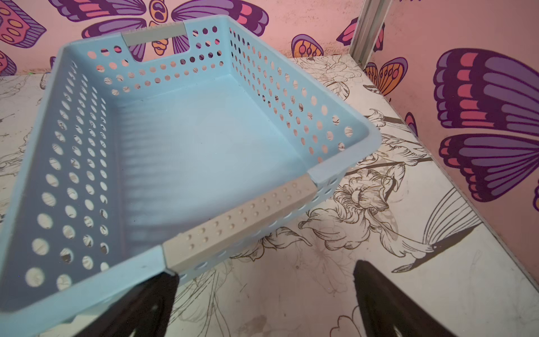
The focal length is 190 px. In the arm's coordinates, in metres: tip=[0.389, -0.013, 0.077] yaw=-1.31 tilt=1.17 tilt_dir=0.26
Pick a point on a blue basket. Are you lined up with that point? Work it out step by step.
Blue basket: pixel (173, 146)
Going straight down, the gripper lands at: (265, 297)
Offset right in the image ~ -0.117 m
Offset up in the image ~ 0.145 m
Image right, in the arm's axes = (cos(yaw), sin(yaw)) = (cos(-1.31), sin(-1.31)) = (0.258, -0.966)
Image up, in the arm's axes = (-sin(yaw), cos(yaw)) = (0.966, 0.258)
Move = offset right * image right + offset up * image up = -0.117 * (0.258, -0.966) + 0.145 * (0.966, 0.258) = (0.110, 0.150) m
New position = tip + move = (0.389, -0.013) + (0.110, 0.150) = (0.499, 0.137) m
Length of the move = sqrt(0.110**2 + 0.150**2) = 0.186 m
Lined up (within 0.02 m)? 0.186 >= 0.02, so no
